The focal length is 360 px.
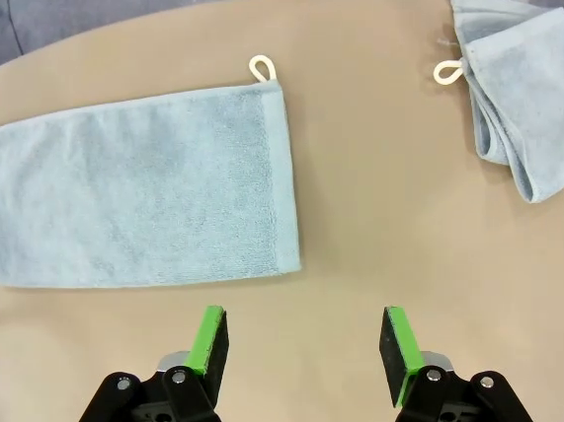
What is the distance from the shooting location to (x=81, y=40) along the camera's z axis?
29.2 centimetres

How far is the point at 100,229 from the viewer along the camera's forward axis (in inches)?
12.53

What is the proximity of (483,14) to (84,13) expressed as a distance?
1394 millimetres

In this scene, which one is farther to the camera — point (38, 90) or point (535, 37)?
point (38, 90)

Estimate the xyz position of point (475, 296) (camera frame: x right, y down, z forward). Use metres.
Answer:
(0.204, 0.089, 0.332)

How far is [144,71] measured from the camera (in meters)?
0.299

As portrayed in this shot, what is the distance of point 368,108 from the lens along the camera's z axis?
30.6 cm

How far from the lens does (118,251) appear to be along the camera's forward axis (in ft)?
1.055

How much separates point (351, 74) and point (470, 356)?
32.8 cm

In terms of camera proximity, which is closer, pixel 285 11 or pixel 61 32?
pixel 285 11

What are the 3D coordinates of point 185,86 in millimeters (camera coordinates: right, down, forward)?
(-87, -113, 302)

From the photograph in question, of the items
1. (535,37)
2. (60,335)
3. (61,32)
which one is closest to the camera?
(535,37)

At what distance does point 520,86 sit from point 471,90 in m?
0.052

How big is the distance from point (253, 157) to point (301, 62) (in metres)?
0.095

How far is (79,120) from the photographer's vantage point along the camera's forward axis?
30.2 centimetres

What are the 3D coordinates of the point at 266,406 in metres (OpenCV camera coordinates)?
(-0.019, 0.213, 0.350)

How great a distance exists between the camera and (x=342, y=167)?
0.314 metres

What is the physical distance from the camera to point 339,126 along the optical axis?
12.14 inches

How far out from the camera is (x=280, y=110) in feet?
0.996

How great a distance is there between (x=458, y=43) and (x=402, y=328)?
0.305 meters

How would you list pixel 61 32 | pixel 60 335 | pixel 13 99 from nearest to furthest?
pixel 13 99 < pixel 60 335 < pixel 61 32

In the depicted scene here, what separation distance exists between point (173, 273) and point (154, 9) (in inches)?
45.99

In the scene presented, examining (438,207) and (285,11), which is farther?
(438,207)
